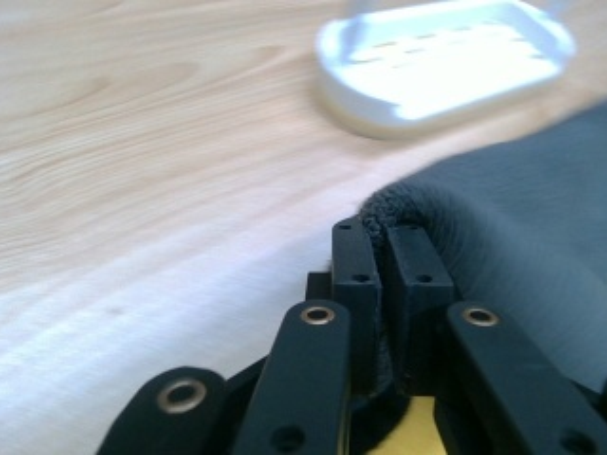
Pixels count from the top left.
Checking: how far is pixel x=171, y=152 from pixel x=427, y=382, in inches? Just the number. 5.8
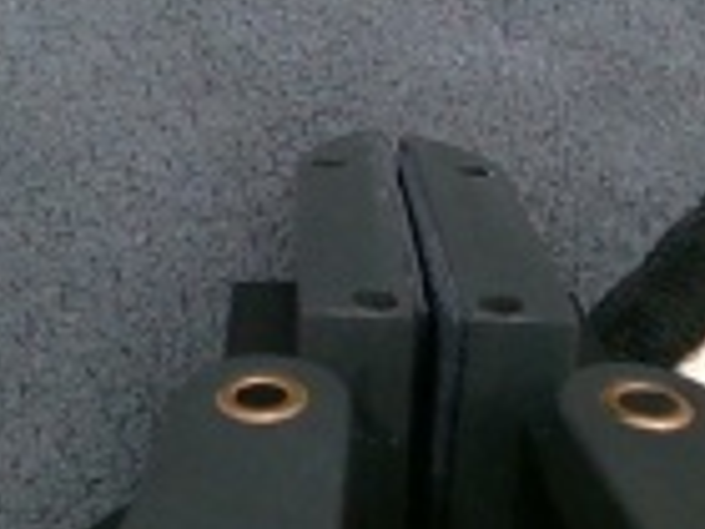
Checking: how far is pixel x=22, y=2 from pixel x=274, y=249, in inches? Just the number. 1.9
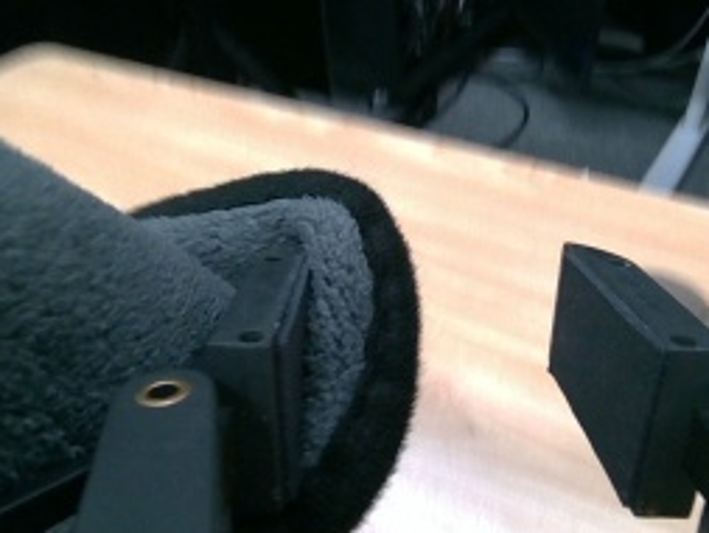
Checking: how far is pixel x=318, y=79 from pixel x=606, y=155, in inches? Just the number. 28.1
